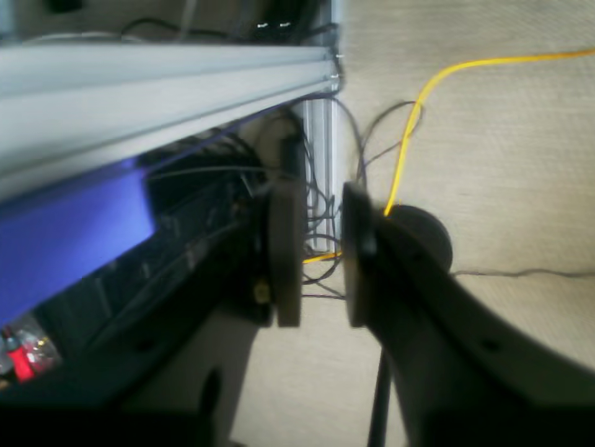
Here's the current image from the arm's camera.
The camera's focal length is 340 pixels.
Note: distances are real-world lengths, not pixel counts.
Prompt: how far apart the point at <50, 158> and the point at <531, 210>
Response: 66.0 cm

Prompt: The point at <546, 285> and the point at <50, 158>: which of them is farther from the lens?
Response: The point at <546, 285>

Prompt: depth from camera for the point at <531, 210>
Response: 56.6 cm

